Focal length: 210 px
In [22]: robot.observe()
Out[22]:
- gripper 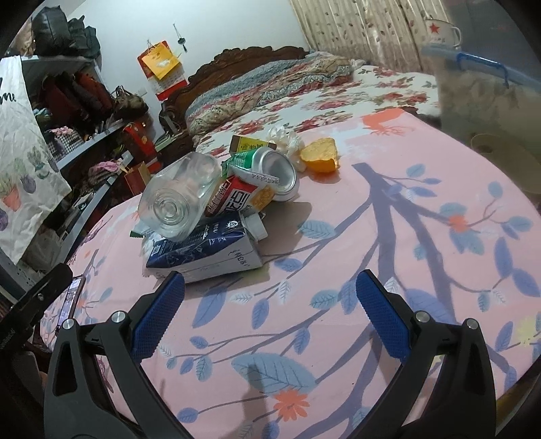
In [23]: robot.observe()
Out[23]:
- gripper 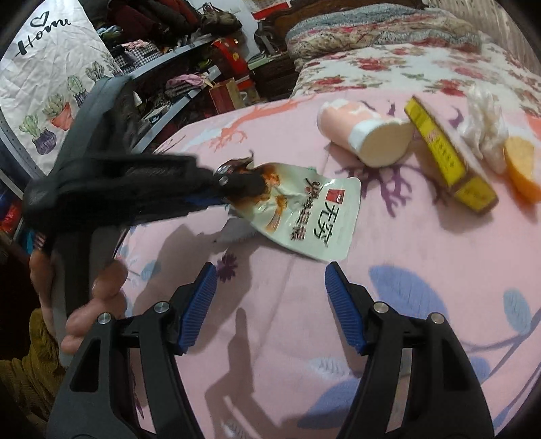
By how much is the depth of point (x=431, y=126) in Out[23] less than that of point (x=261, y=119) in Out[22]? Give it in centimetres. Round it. 93 cm
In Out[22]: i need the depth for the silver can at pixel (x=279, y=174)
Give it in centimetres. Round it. 22 cm
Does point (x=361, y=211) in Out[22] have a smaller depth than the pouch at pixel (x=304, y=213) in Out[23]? No
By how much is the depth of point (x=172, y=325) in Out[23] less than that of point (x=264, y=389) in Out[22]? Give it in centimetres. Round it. 5 cm
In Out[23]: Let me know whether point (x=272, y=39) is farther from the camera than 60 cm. Yes
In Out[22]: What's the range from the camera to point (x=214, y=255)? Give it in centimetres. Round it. 19 cm
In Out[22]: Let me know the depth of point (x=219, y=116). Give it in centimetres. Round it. 129 cm
